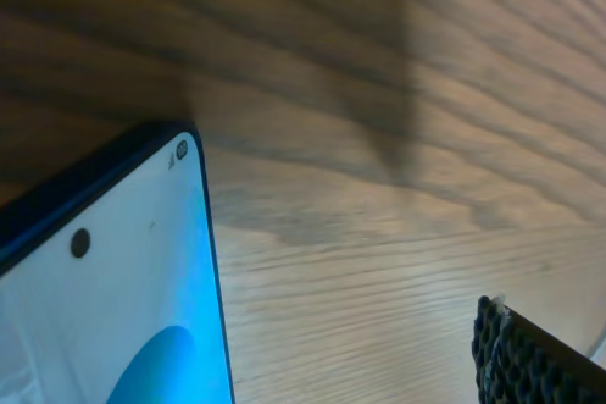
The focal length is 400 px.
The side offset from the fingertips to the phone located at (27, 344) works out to 1.2 inches to the left.
